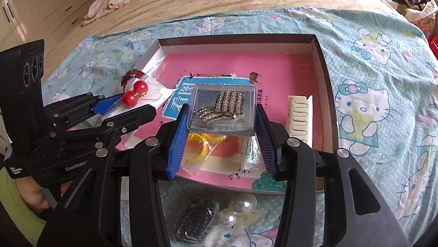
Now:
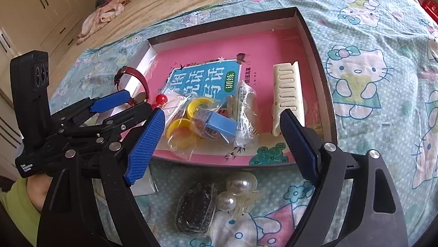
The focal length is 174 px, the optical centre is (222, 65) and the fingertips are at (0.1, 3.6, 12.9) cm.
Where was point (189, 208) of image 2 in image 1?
[189, 221]
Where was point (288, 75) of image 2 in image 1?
[302, 108]
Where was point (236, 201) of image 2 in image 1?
[236, 219]
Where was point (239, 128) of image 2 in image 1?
[248, 153]
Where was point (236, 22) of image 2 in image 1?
[252, 39]
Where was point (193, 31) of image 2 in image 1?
[207, 40]
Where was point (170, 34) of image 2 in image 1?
[183, 39]
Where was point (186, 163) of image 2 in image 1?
[190, 178]
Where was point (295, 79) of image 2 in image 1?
[308, 114]
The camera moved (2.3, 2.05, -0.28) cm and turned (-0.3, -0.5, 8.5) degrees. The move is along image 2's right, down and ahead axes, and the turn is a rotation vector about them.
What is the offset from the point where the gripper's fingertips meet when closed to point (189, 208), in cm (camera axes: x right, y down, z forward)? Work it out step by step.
In image 1: (189, 221)
Lens distortion: too large to triangulate
Depth ≈ 12.0 cm
Right of the camera ≈ -3.1 cm
Down from the camera ≈ 13.4 cm
From the fingertips = (right, down, depth) − fingertips = (-3.1, 13.4, 12.0) − (0.1, 3.6, 12.9) = (-3.2, 9.8, -0.9) cm
Between the fingers? no
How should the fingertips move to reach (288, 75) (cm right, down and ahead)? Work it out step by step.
In image 1: (302, 108)
Lens distortion: too large to triangulate
Depth ≈ 15.7 cm
Right of the camera ≈ 6.2 cm
Down from the camera ≈ 0.9 cm
From the fingertips = (right, down, depth) − fingertips = (6.2, 0.9, 15.7) − (0.1, 3.6, 12.9) = (6.1, -2.7, 2.8) cm
Between the fingers? no
